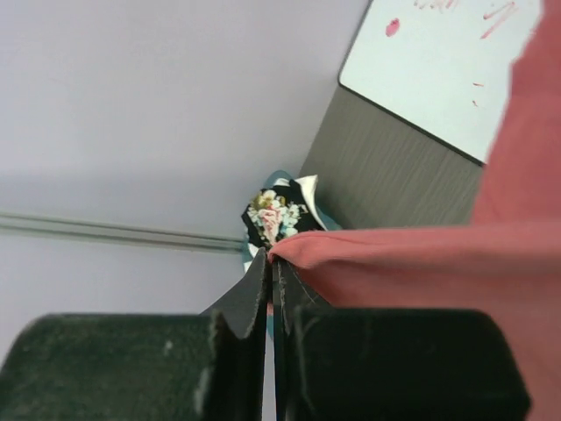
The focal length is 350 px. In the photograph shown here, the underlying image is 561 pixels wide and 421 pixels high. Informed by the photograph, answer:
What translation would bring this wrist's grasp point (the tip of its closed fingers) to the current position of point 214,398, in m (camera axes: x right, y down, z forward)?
(-0.003, -0.001, -0.117)

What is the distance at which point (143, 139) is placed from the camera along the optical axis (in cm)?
61.3

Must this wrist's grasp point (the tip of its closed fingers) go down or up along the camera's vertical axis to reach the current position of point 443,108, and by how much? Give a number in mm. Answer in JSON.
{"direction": "up", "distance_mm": 158}

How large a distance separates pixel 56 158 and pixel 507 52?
67.7cm

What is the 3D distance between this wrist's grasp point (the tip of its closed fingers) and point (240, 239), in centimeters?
67.7

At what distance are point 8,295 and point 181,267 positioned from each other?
278 mm

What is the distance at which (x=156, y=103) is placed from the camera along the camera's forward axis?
587mm

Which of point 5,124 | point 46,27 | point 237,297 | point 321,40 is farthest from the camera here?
point 321,40

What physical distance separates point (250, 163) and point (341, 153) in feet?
0.632

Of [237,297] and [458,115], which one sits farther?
[458,115]

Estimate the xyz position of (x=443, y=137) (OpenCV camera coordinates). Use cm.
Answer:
(21.5, -9.9, 45.2)

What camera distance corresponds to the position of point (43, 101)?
52.9cm

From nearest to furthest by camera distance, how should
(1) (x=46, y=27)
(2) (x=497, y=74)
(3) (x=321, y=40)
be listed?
(2) (x=497, y=74) → (1) (x=46, y=27) → (3) (x=321, y=40)

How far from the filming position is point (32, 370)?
0.098ft

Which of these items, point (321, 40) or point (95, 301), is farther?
point (321, 40)

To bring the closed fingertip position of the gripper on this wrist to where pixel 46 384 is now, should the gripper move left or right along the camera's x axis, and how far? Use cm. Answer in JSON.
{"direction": "left", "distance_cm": 1.7}

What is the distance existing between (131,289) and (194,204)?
0.698ft

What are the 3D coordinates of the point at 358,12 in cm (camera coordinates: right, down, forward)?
(14.2, -37.1, 63.4)

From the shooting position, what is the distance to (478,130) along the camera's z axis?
1.350ft

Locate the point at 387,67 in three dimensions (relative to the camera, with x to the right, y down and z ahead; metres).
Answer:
(0.175, -0.239, 0.566)

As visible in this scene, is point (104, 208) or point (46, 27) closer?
point (46, 27)

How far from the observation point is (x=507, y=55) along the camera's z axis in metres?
0.392

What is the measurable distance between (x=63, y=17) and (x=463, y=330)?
62.5cm

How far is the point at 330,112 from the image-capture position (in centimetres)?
70.1

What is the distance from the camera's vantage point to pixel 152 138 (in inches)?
24.28

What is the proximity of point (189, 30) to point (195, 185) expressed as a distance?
0.284 meters

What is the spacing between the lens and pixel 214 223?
769mm
